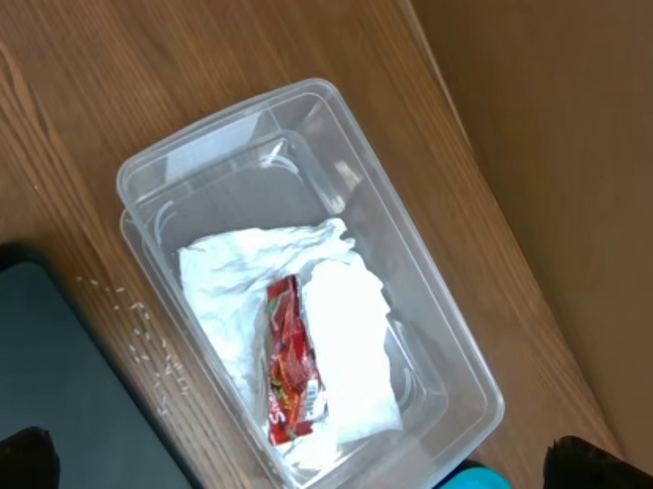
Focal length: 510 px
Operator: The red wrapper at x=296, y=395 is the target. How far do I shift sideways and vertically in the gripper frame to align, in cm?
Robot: 0.6 cm left / 19.3 cm down
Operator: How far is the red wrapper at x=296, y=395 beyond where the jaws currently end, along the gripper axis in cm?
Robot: 25.5 cm
